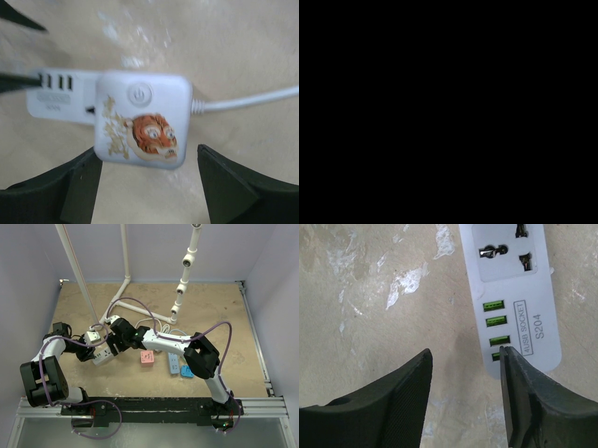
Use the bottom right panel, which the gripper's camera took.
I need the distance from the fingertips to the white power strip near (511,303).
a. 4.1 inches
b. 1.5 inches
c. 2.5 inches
b. 1.5 inches
